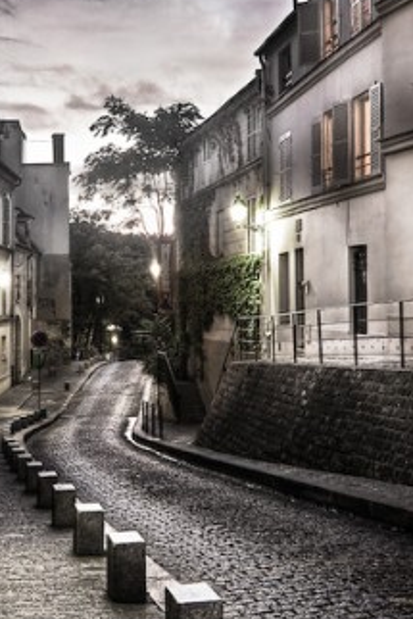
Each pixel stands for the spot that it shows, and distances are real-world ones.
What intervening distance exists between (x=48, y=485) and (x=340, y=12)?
14609 mm

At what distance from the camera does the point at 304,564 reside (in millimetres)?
9647

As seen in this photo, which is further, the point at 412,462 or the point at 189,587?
the point at 412,462

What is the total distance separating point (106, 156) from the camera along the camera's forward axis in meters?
50.8

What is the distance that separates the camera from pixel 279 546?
10.6m

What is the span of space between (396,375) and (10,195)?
1290 inches

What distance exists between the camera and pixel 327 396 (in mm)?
18698

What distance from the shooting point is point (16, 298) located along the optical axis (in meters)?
49.6

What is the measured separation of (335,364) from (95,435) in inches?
538

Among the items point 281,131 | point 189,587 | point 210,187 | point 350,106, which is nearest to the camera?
point 189,587

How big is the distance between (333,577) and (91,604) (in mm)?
2367

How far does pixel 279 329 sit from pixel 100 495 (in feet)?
39.7

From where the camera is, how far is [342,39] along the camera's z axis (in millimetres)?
23196

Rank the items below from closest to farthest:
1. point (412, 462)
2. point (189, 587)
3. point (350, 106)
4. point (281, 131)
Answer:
point (189, 587) < point (412, 462) < point (350, 106) < point (281, 131)

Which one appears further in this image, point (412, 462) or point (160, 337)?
point (160, 337)

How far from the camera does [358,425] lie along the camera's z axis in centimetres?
1694

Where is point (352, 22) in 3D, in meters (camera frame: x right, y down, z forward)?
(3.38, -6.62, 22.60)

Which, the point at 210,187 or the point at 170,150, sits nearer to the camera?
the point at 210,187

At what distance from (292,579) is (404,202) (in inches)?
462

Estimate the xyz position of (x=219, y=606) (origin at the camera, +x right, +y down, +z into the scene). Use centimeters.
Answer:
(7, 163, 570)

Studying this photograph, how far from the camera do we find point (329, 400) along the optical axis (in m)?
18.5

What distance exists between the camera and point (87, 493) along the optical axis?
651 inches

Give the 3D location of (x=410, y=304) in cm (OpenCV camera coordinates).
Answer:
(389, -11, 1932)
